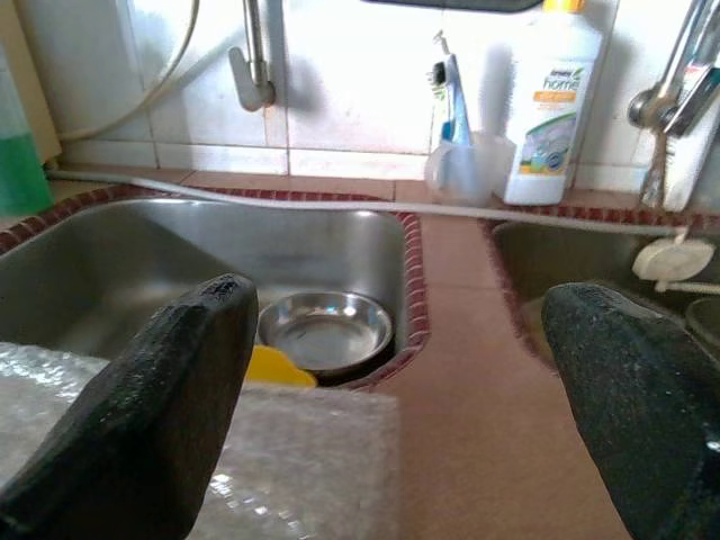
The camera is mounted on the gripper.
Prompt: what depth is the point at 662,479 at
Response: 0.064 metres, roughly.

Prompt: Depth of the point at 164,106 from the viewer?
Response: It's 0.613 metres away.

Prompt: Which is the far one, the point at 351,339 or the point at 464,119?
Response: the point at 351,339

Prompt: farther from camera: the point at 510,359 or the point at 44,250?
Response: The point at 44,250 is the farther one.

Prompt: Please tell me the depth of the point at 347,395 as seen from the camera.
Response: Somewhere near 0.257 metres.

